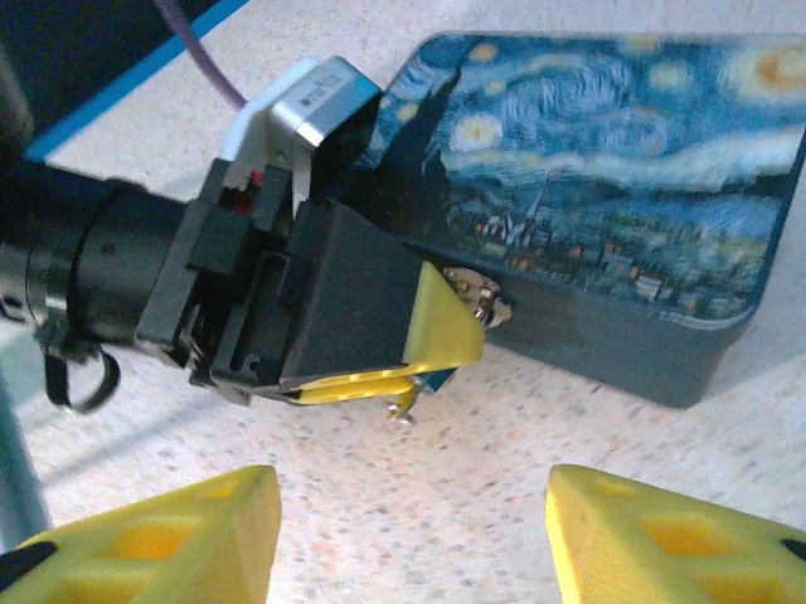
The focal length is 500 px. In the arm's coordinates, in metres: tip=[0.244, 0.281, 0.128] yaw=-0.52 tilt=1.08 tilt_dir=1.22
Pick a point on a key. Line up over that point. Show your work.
Key: pixel (484, 302)
Spot straight below the gripper: (506, 562)
Error right in the image: about 0.011 m (measured in the arm's xy plane; from this camera angle, the point appears left of the landing spot)
Error up in the image: about 0.080 m
Image right, in the arm's axes = (cos(yaw), sin(yaw)) = (cos(-0.52), sin(-0.52)) = (0.868, -0.497)
Image up, in the arm's axes = (-sin(yaw), cos(yaw)) = (0.497, 0.868)
Move = error right * image right + error up * image up = 0.011 * (0.868, -0.497) + 0.080 * (0.497, 0.868) = (0.049, 0.064) m
Goal = tip + move = (0.244, 0.281) + (0.049, 0.064) = (0.293, 0.345) m
Length of the move = sqrt(0.049^2 + 0.064^2) = 0.081 m
Lined up before the move (within 0.02 m)? 0.081 >= 0.02, so no
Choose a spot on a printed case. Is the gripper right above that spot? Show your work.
Printed case: pixel (605, 188)
Spot straight below the gripper: (506, 562)
Error right in the image: about 0.059 m
Error up in the image: about 0.106 m
Image right, in the arm's axes = (cos(yaw), sin(yaw)) = (cos(-0.52), sin(-0.52)) = (0.868, -0.497)
Image up, in the arm's axes = (-sin(yaw), cos(yaw)) = (0.497, 0.868)
Move = error right * image right + error up * image up = 0.059 * (0.868, -0.497) + 0.106 * (0.497, 0.868) = (0.104, 0.063) m
Goal = tip + move = (0.244, 0.281) + (0.104, 0.063) = (0.348, 0.344) m
Length of the move = sqrt(0.104^2 + 0.063^2) = 0.122 m
Lined up (within 0.02 m)? 0.122 >= 0.02, so no
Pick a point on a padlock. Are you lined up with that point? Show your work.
Padlock: pixel (428, 375)
Spot straight below the gripper: (506, 562)
Error right in the image: about -0.012 m
Error up in the image: about 0.054 m
Image right, in the arm's axes = (cos(yaw), sin(yaw)) = (cos(-0.52), sin(-0.52)) = (0.868, -0.497)
Image up, in the arm's axes = (-sin(yaw), cos(yaw)) = (0.497, 0.868)
Move = error right * image right + error up * image up = -0.012 * (0.868, -0.497) + 0.054 * (0.497, 0.868) = (0.016, 0.053) m
Goal = tip + move = (0.244, 0.281) + (0.016, 0.053) = (0.260, 0.334) m
Length of the move = sqrt(0.016^2 + 0.053^2) = 0.055 m
Lined up (within 0.02 m)? 0.055 >= 0.02, so no
